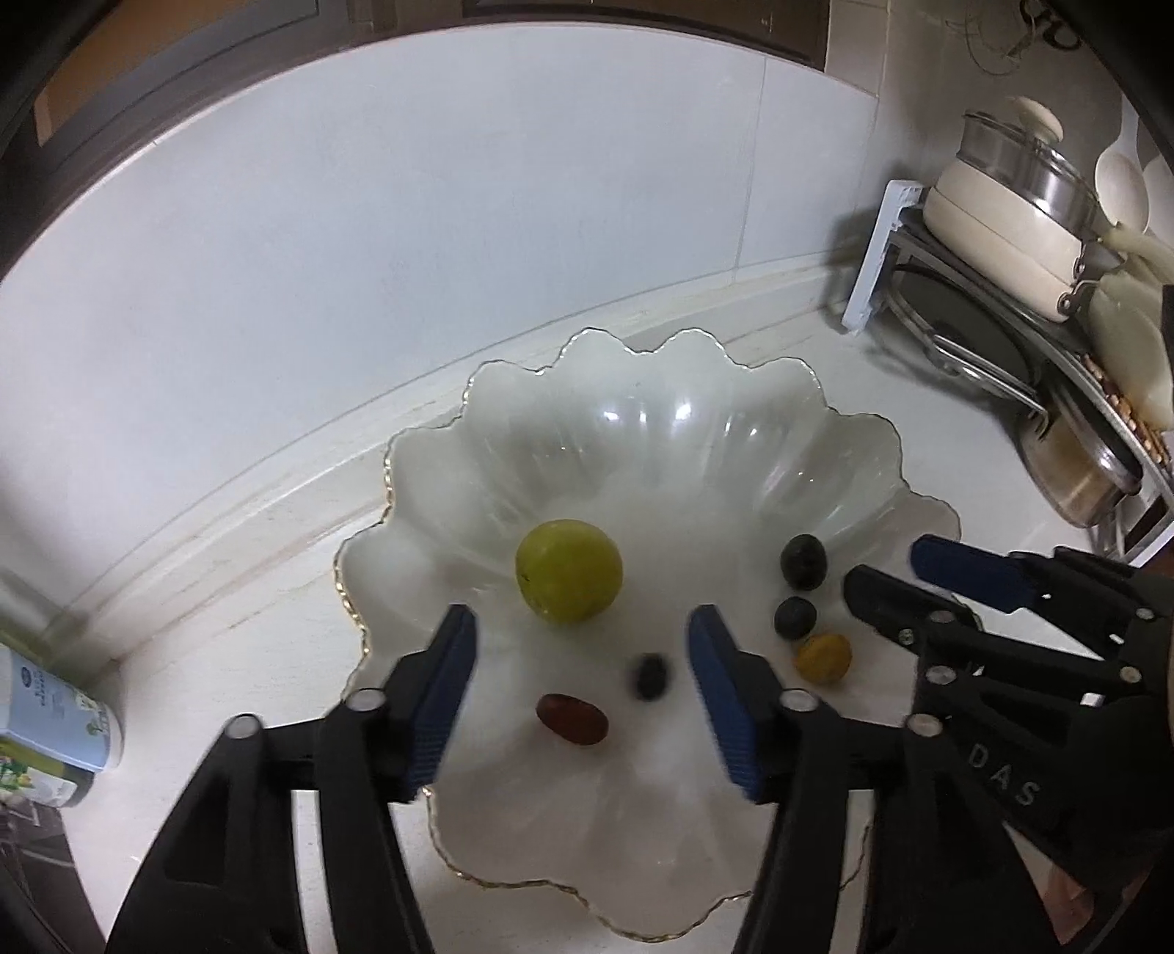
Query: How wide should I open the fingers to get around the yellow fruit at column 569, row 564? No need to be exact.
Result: I'd estimate 2 inches.
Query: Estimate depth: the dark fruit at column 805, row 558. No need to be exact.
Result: Depth: 8 inches.
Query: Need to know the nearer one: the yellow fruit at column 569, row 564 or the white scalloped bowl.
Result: It looks like the yellow fruit is nearer.
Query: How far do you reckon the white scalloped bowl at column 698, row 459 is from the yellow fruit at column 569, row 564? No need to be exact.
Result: About 5 inches.
